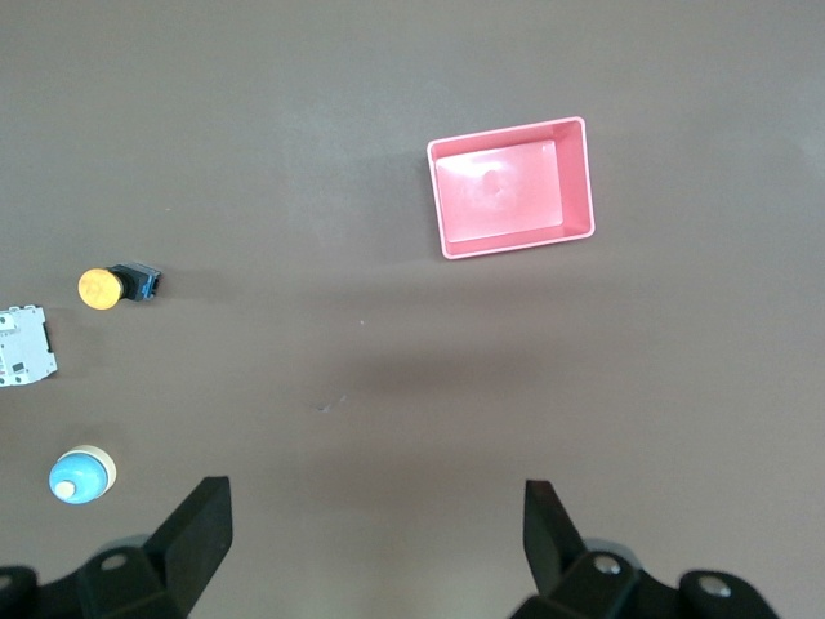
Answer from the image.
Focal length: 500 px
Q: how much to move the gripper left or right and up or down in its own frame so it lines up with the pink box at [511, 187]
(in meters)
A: 0.115 m to the right, 0.147 m up
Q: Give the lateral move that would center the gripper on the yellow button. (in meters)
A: 0.285 m to the left
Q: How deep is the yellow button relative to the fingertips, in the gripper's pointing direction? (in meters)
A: about 0.313 m
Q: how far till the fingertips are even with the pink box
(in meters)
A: about 0.379 m
